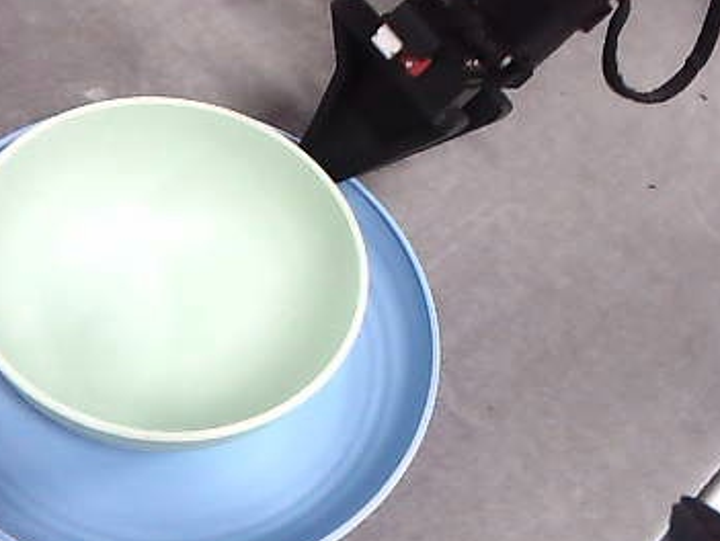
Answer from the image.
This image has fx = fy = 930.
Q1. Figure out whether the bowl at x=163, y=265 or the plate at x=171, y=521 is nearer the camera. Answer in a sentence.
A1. Checking the plate at x=171, y=521 against the bowl at x=163, y=265, the one with less depth is the plate.

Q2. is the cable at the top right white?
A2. No, it's black.

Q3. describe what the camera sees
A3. A pale green bowl sits on a blue plate on a grey surface, both cut off by the left edge. A black robot gripper reaches in from the top with its tip at the bowl's rim. A black cable loops at the top right, and part of a black and white object shows in the bottom right corner.

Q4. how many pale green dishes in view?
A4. Just one.

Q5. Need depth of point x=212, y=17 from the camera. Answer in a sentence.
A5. The camera's distance to point x=212, y=17 comes out to 45.7 centimetres.

